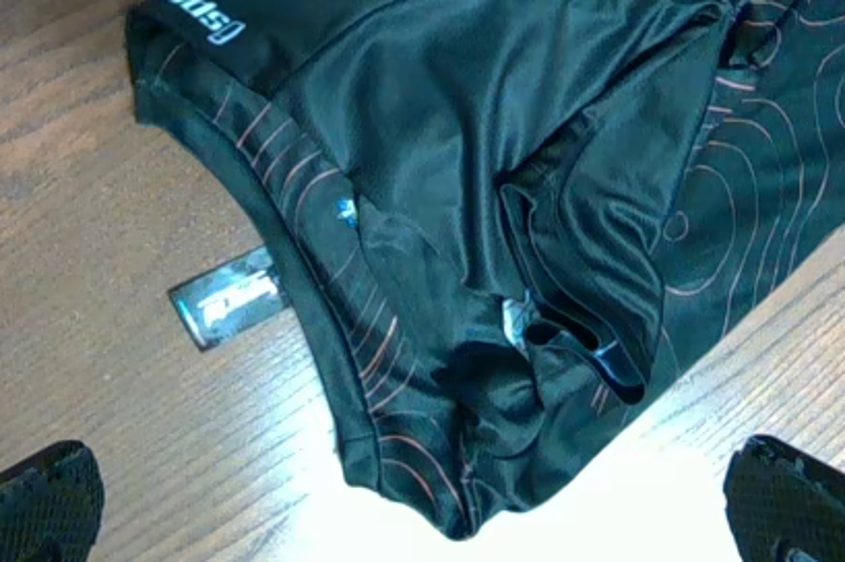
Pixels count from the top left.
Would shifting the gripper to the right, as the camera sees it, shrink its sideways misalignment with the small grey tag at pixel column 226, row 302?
no
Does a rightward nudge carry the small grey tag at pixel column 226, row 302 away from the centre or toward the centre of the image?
toward the centre
